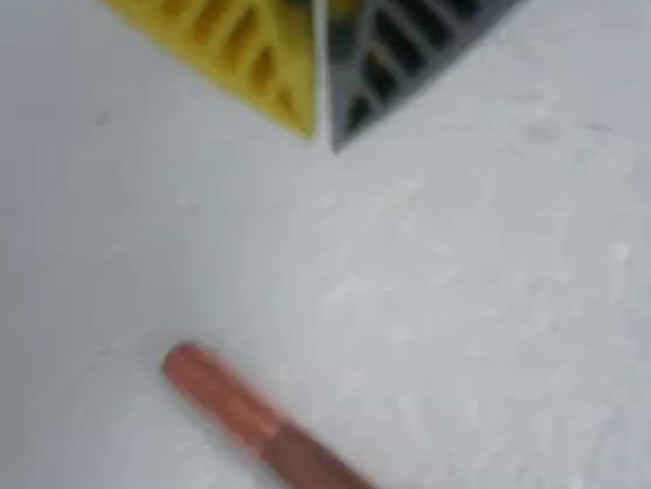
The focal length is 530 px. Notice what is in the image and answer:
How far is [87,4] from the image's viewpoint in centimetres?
16.9

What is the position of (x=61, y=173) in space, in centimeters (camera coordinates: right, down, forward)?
(-8.8, -2.4, 17.6)

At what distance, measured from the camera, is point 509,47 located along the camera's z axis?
21.5cm

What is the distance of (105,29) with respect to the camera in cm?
17.1

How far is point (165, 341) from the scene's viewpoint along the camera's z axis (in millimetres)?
193

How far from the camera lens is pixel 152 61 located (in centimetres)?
17.7

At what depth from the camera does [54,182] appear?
0.17 m

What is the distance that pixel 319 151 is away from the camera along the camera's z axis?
7.83 inches

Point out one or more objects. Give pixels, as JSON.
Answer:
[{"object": "bolt", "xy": [261, 422]}]

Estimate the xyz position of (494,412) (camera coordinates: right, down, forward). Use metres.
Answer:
(0.071, 0.071, 0.230)

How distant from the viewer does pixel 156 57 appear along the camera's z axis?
0.18 m
